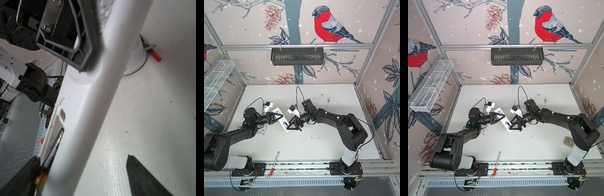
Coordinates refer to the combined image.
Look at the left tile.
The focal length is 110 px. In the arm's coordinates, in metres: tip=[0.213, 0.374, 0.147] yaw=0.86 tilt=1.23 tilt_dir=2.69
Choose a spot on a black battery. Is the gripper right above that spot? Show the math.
Black battery: pixel (54, 146)
Where the gripper would land: (83, 161)
Error right in the image ≈ -0.003 m
Error up in the image ≈ 0.004 m
Image right, in the arm's axes = (cos(yaw), sin(yaw)) = (cos(0.86), sin(0.86)) = (0.652, 0.758)
Image up, in the arm's axes = (-sin(yaw), cos(yaw)) = (-0.758, 0.652)
Move = error right × image right + error up × image up = -0.003 × (0.652, 0.758) + 0.004 × (-0.758, 0.652) = (-0.005, 0.000) m
Target = tip + move = (0.213, 0.374) + (-0.005, 0.000) = (0.208, 0.374) m
Length of the move = √((-0.005)² + 0.000²) = 0.005 m
Lined up (within 0.02 m)? 0.005 < 0.02, so yes
